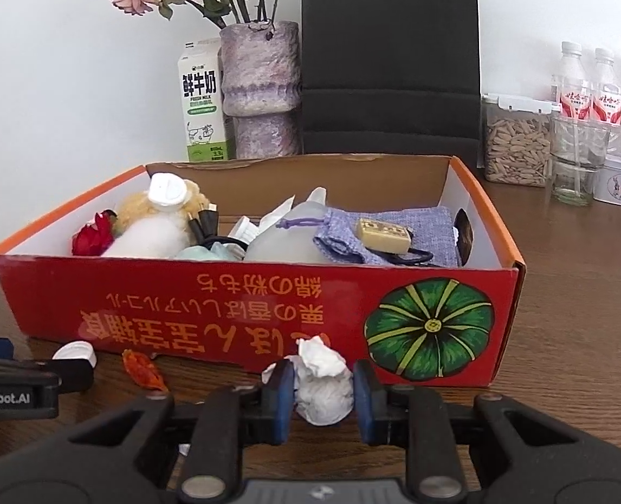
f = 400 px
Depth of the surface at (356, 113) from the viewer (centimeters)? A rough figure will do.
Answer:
55 cm
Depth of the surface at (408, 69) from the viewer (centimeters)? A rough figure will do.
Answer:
50 cm
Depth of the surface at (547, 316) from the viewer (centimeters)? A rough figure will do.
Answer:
24 cm
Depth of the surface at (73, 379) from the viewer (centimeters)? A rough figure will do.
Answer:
18 cm
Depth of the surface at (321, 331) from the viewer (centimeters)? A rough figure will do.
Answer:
18 cm
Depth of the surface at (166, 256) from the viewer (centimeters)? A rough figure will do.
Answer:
25 cm
